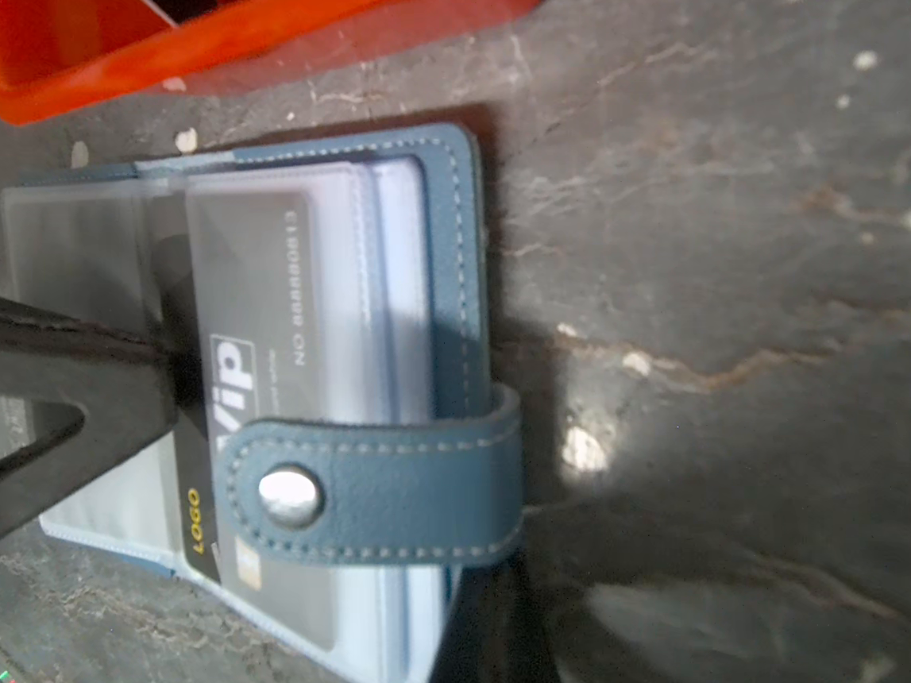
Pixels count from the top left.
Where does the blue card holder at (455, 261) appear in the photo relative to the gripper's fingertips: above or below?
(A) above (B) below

A

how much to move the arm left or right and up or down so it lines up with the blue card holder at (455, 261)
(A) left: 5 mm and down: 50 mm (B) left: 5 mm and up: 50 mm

B

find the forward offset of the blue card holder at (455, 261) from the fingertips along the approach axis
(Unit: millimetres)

18 mm.

